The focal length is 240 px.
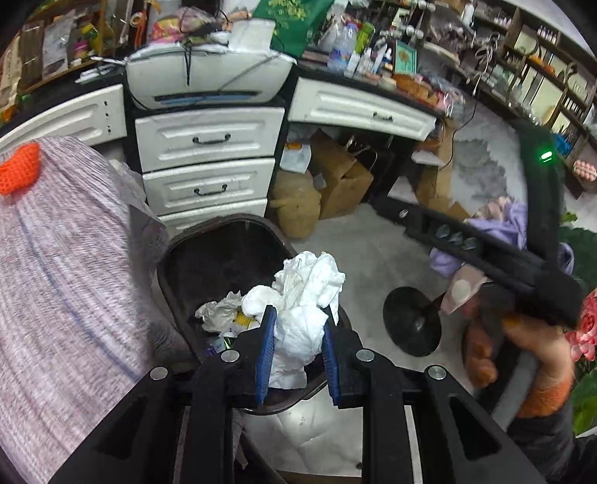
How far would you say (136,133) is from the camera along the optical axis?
462 millimetres

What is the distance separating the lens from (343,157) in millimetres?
1043

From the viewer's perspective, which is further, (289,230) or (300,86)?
(289,230)

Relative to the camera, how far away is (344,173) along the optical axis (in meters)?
1.02

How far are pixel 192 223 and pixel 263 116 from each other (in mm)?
441

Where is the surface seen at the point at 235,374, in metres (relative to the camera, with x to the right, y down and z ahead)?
(-0.022, 0.045, 0.071)

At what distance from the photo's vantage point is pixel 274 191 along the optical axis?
3.205 ft

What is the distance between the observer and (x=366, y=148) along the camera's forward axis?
1135 mm

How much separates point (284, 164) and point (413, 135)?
628mm

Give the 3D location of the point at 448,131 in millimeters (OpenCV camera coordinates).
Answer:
(964, -722, 1190)

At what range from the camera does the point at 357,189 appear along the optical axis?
1151 mm

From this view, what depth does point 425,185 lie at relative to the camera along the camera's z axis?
4.854 feet

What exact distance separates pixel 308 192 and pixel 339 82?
0.49 meters

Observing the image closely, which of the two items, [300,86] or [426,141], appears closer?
[300,86]

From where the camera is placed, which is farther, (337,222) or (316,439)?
(337,222)

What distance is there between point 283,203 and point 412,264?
0.81 metres

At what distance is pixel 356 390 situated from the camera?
0.207ft
